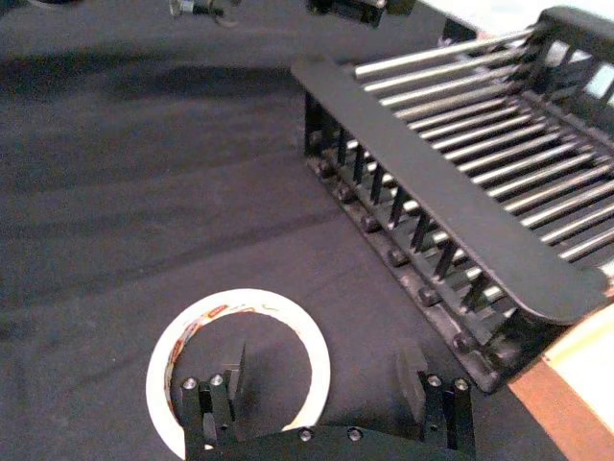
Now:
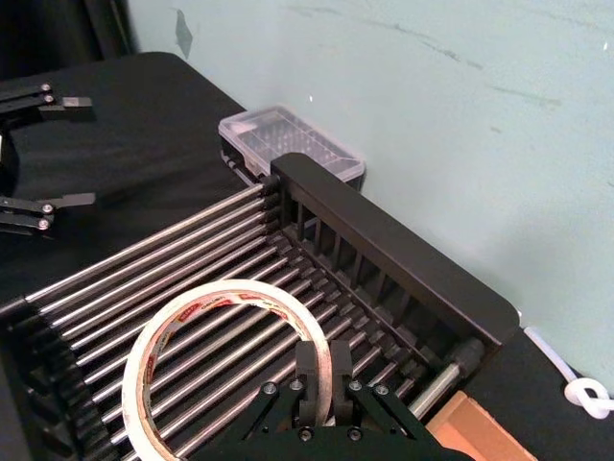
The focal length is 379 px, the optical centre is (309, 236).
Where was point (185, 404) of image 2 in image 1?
hidden
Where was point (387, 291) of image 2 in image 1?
out of view
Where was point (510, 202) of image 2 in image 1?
out of view
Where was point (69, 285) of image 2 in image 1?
[377, 73]
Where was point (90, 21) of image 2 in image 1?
out of view
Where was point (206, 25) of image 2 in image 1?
out of view
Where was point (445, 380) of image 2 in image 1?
out of view
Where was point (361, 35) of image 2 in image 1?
out of view
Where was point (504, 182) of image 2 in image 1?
out of view
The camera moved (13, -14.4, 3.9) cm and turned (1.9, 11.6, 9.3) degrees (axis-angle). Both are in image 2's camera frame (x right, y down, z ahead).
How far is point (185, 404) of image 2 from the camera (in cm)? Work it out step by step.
Match in image 1: hidden, so can't triangulate
Estimated depth ≈ 25.9 cm
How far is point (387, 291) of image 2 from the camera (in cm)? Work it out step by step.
Match in image 1: out of view, so can't triangulate
Estimated depth ≈ 28.3 cm
